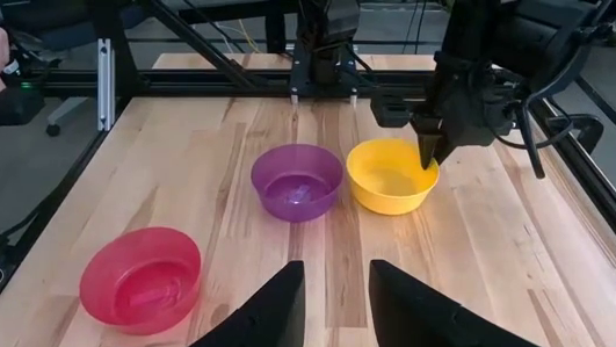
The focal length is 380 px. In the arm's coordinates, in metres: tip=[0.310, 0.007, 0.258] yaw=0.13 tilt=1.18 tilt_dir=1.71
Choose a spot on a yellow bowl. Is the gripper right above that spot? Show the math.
Yellow bowl: pixel (393, 183)
Where the gripper would land: below the picture
Error right in the picture ≈ 0.101 m
Error up in the picture ≈ 0.343 m
Picture right, in the arm's axes = (cos(yaw), sin(yaw)) = (cos(0.13), sin(0.13)) = (0.992, 0.130)
Picture up, in the arm's axes = (-sin(yaw), cos(yaw)) = (-0.130, 0.992)
Move = error right × picture right + error up × picture up = 0.101 × (0.992, 0.130) + 0.343 × (-0.130, 0.992) = (0.056, 0.353) m
Goal = tip + move = (0.310, 0.007) + (0.056, 0.353) = (0.366, 0.360) m
Distance to move = √(0.056² + 0.353²) = 0.357 m
Lined up (within 0.02 m)? 0.357 ≥ 0.02, so no
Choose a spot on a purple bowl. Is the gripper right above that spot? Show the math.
Purple bowl: pixel (297, 170)
Where the gripper would land: below the picture
Error right in the picture ≈ -0.033 m
Error up in the picture ≈ 0.367 m
Picture right, in the arm's axes = (cos(yaw), sin(yaw)) = (cos(0.13), sin(0.13)) = (0.992, 0.130)
Picture up, in the arm's axes = (-sin(yaw), cos(yaw)) = (-0.130, 0.992)
Move = error right × picture right + error up × picture up = -0.033 × (0.992, 0.130) + 0.367 × (-0.130, 0.992) = (-0.080, 0.360) m
Goal = tip + move = (0.310, 0.007) + (-0.080, 0.360) = (0.230, 0.367) m
Distance to move = √((-0.080)² + 0.360²) = 0.369 m
Lined up (within 0.02 m)? 0.369 ≥ 0.02, so no
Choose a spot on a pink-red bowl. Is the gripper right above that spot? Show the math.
Pink-red bowl: pixel (140, 274)
Where the gripper would land: below the picture
Error right in the picture ≈ -0.207 m
Error up in the picture ≈ 0.196 m
Picture right, in the arm's axes = (cos(yaw), sin(yaw)) = (cos(0.13), sin(0.13)) = (0.992, 0.130)
Picture up, in the arm's axes = (-sin(yaw), cos(yaw)) = (-0.130, 0.992)
Move = error right × picture right + error up × picture up = -0.207 × (0.992, 0.130) + 0.196 × (-0.130, 0.992) = (-0.231, 0.168) m
Goal = tip + move = (0.310, 0.007) + (-0.231, 0.168) = (0.079, 0.175) m
Distance to move = √((-0.231)² + 0.168²) = 0.286 m
Lined up (within 0.02 m)? 0.286 ≥ 0.02, so no
